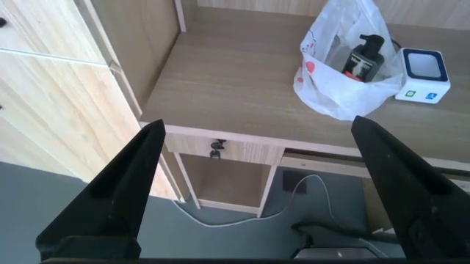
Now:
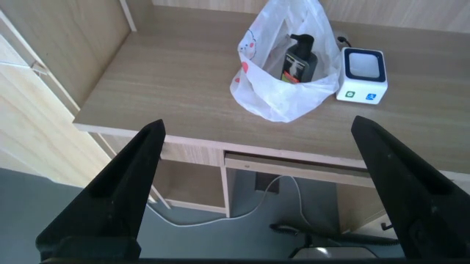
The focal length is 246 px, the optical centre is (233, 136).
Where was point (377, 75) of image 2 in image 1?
[438, 75]
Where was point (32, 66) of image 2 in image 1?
[110, 65]
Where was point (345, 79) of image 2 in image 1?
[407, 79]
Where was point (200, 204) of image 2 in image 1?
[233, 205]
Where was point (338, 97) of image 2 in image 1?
[397, 97]
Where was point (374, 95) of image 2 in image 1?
[435, 95]
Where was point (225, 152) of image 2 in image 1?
[285, 150]
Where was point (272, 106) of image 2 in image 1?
[341, 105]
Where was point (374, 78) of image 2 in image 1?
[436, 77]
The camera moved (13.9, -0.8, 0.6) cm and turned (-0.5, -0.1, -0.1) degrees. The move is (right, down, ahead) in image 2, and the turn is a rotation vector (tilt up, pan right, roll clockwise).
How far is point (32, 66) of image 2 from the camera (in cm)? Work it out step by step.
Match in image 1: (110, 65)
Lens distortion: small
Corrected for the turn = (110, 65) rotated by (0.5, 0.1, 0.1) degrees = (110, 63)
Parallax in x = 110 - 32 = 78 px
Pixels from centre = 110 - 233 = -123 px
Depth = (focal length * move right - pixels from centre * move ahead) / parallax = (246 * 13.9 - (-123) * 0.6) / 78 = (3419.4 - (-73.8)) / 78 = 3493.2 / 78 = 44.8 cm
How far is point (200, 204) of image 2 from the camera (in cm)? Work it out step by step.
Match in image 1: (233, 205)
Lens distortion: small
Corrected for the turn = (233, 205) rotated by (0.5, 0.1, 0.1) degrees = (233, 203)
Parallax in x = 233 - 200 = 33 px
Pixels from centre = 233 - 233 = 0 px
Depth = (focal length * move right - pixels from centre * move ahead) / parallax = (246 * 13.9 - 0 * 0.6) / 33 = (3419.4 - 0) / 33 = 3419.4 / 33 = 103.6 cm
